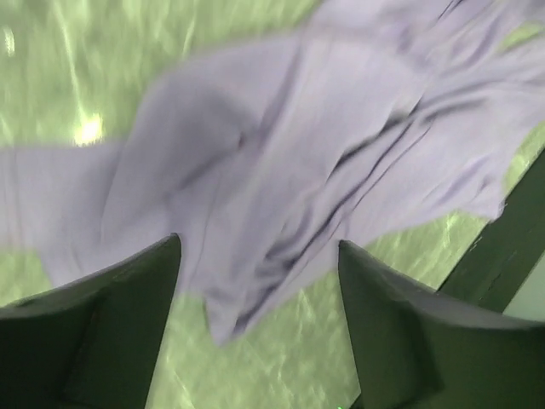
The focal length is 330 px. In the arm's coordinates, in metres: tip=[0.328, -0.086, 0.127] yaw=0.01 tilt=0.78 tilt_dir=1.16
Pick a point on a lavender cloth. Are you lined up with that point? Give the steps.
Lavender cloth: at (368, 123)
Where the gripper would land, going straight down: (207, 202)
Offset right in the image ≈ 0.139 m
Offset up in the image ≈ 0.063 m
Image right, in the arm's axes = (cos(yaw), sin(yaw)) = (cos(0.01), sin(0.01)) = (1.000, 0.010)
Image up, in the arm's axes = (-sin(yaw), cos(yaw)) = (-0.010, 1.000)
Move = offset right · image right + offset up · image up = 0.139 · (1.000, 0.010) + 0.063 · (-0.010, 1.000) = (0.138, 0.064) m
New position = tip + move = (0.328, -0.086) + (0.138, 0.064) = (0.466, -0.022) m
Distance to move = √(0.138² + 0.064²) = 0.152 m
Lined up (within 0.02 m)? 0.152 ≥ 0.02, so no
